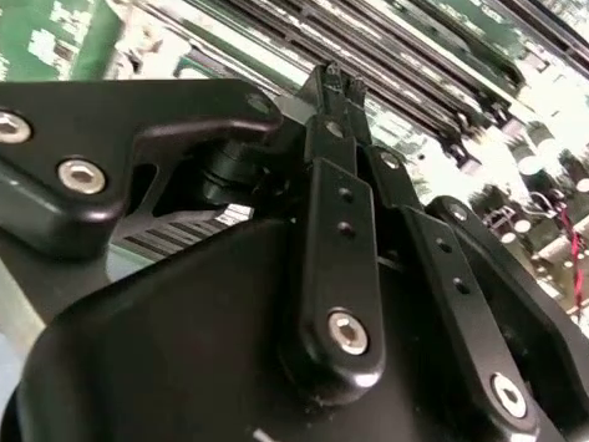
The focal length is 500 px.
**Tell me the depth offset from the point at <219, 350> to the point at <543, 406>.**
Around 30 mm

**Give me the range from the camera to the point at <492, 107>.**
Around 171 mm

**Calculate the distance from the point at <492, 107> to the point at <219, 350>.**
Around 142 mm

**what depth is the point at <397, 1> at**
Around 158 mm

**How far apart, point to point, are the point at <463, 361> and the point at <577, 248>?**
Around 140 mm

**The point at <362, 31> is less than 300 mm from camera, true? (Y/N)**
Y

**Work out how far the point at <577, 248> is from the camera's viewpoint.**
Around 191 mm

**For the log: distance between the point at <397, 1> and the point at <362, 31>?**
Around 14 mm

